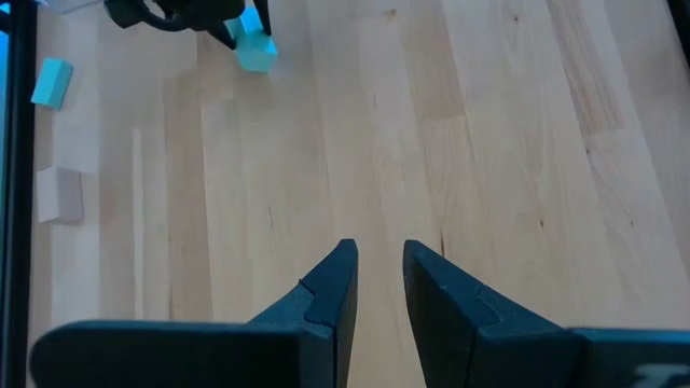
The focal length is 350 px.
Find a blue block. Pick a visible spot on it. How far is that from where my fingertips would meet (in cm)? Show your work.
Where the fingertips would meet: at (380, 258), depth: about 11.0 cm
Blue block: at (56, 71), depth: about 43.2 cm
Forward = object depth - fingertip depth = 43.2 - 11.0 = 32.2 cm
Right of the fingertips: about -37.5 cm
Down from the fingertips: about -17.7 cm
Distance = sqrt(forward^2 + right^2 + down^2) = sqrt(32.2^2 + (-37.5)^2 + (-17.7)^2) = 52.5 cm
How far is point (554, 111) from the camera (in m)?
0.317
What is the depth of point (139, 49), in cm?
43.0
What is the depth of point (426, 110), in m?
0.342
